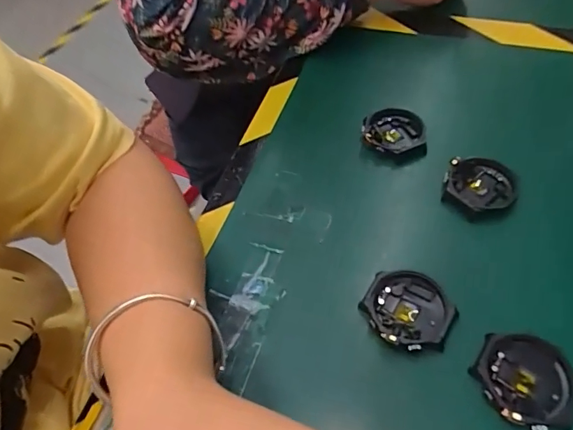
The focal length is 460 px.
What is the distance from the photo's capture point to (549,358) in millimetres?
258

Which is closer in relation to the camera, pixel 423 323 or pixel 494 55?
pixel 423 323

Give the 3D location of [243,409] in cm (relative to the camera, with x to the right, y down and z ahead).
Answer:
(-1.6, 7.2, 17.2)

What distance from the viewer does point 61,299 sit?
33.5cm

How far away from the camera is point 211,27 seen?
1.348 feet

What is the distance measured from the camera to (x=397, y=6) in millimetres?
476

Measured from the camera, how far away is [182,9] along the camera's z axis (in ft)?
1.313

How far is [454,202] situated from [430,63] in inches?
7.25

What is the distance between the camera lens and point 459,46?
446 mm

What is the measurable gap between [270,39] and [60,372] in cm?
33.8

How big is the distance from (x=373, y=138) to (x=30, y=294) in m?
0.262

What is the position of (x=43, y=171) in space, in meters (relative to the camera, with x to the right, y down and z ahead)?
(-0.136, -0.025, 0.262)

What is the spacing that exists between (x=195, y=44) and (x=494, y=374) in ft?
1.180

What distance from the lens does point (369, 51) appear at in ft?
1.495

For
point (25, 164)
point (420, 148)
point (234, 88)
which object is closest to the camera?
point (25, 164)

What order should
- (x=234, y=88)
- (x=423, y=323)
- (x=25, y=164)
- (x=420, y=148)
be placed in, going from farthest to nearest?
(x=234, y=88)
(x=420, y=148)
(x=423, y=323)
(x=25, y=164)

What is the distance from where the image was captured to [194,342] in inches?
8.12

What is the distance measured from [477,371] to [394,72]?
0.298 m

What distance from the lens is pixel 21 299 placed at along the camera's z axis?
27.4cm

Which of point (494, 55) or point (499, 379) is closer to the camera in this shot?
point (499, 379)

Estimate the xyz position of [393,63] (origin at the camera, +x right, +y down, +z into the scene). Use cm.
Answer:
(10.7, -15.1, 45.1)

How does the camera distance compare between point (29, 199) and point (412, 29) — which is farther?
point (412, 29)

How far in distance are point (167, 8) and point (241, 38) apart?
0.069m
